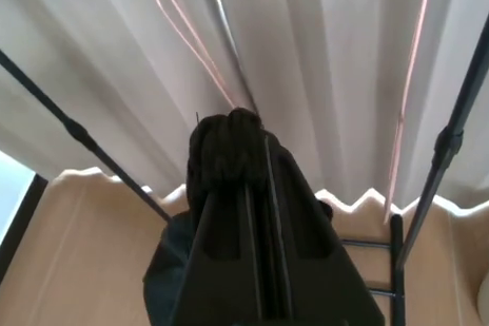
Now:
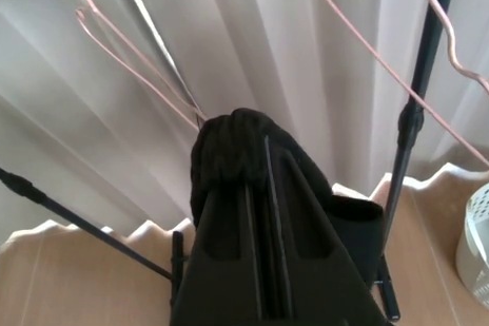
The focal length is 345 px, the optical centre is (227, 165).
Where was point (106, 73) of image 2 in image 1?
[171, 43]
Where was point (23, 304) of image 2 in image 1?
[62, 236]
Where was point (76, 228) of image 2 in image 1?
[118, 180]
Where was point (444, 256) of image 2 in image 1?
[466, 287]
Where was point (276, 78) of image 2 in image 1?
[329, 76]
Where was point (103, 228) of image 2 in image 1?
[143, 187]
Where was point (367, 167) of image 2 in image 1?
[405, 180]
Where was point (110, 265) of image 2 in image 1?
[141, 219]
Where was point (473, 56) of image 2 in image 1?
out of view
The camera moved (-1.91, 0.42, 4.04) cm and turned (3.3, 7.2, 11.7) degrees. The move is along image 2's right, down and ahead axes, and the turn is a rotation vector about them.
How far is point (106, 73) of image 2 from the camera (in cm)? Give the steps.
In image 1: (171, 43)
Lens distortion: small
Corrected for the turn = (171, 43) rotated by (-3.3, -7.2, -11.7) degrees = (105, 80)
Shift in y = 80 − 73 = 7 px, too small to triangulate
Depth by eye ≈ 74.3 cm
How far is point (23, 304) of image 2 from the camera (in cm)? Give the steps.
In image 1: (62, 236)
Lens distortion: small
Corrected for the turn = (62, 236) rotated by (-3.3, -7.2, -11.7) degrees = (24, 302)
Shift in y = 302 − 304 = -2 px, too small to triangulate
Depth by eye ≈ 153.8 cm
